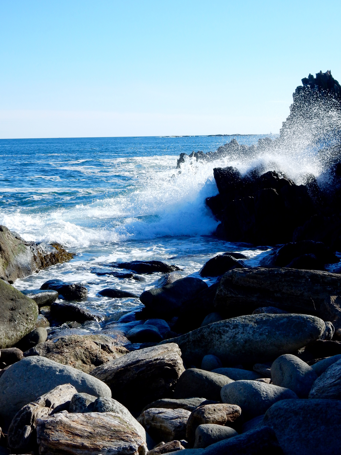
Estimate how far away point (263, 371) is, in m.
9.135
